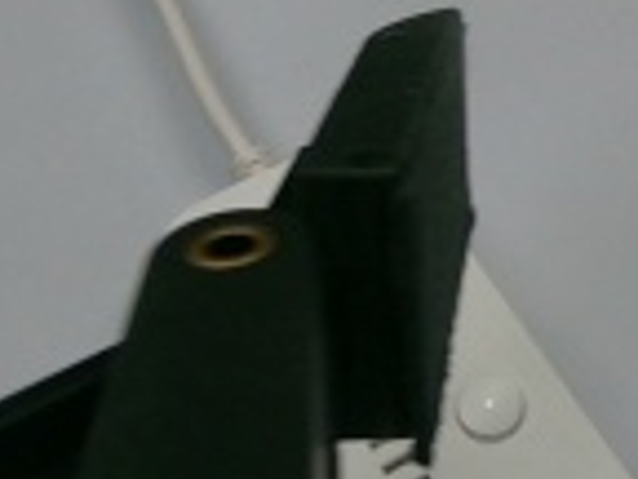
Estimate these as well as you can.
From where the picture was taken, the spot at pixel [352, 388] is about 8.8 centimetres away.
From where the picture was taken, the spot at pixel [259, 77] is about 32.2 centimetres away.
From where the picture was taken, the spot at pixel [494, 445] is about 20.5 centimetres away.
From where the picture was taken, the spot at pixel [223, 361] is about 6.9 centimetres away.
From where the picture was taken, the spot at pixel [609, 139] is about 28.1 centimetres away.
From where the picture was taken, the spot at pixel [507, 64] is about 30.6 centimetres away.
